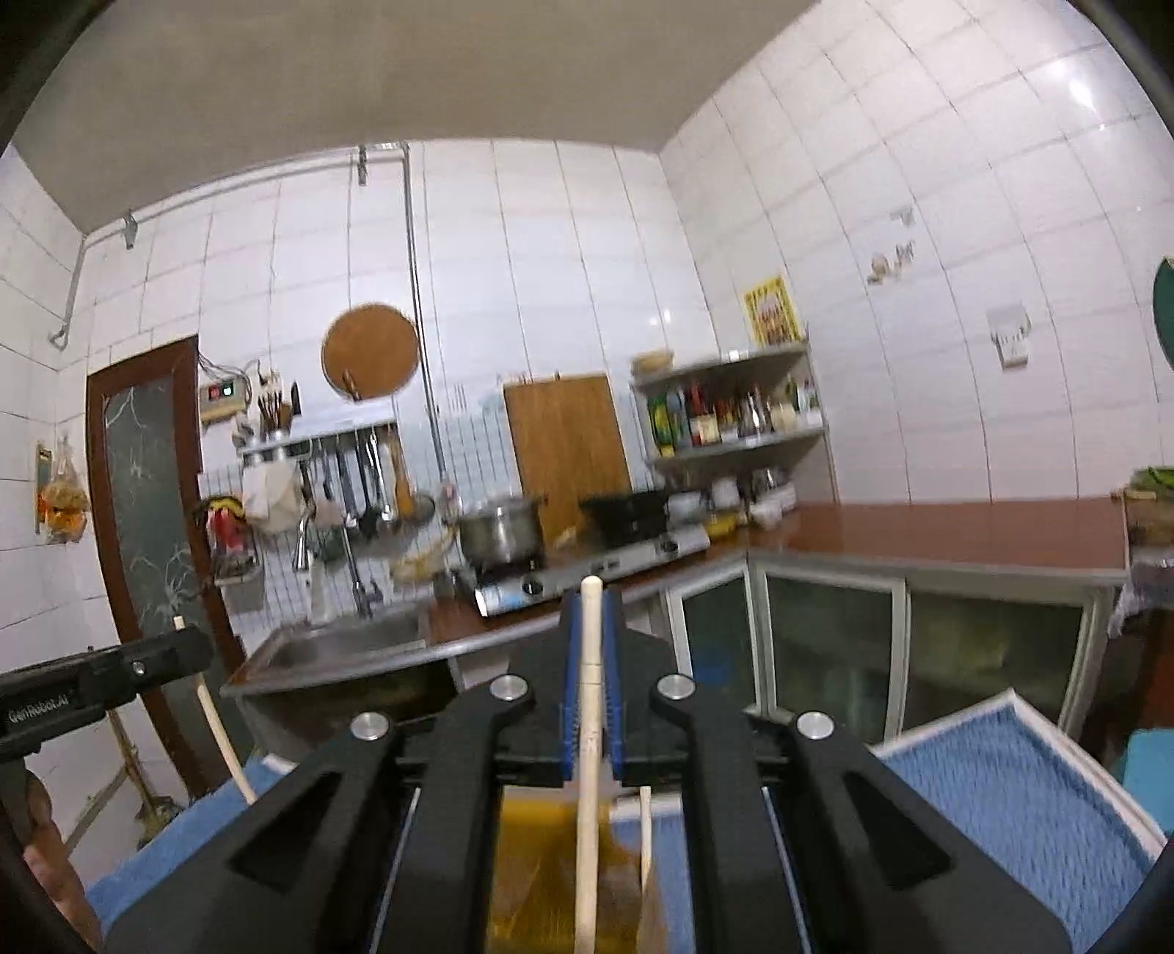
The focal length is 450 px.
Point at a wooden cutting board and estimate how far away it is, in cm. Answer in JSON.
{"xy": [564, 425], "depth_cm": 169.9}
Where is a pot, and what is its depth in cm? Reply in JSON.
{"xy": [499, 531], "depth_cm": 121.5}
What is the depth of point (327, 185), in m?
1.364
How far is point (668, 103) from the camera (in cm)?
157.8
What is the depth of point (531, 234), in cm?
171.0
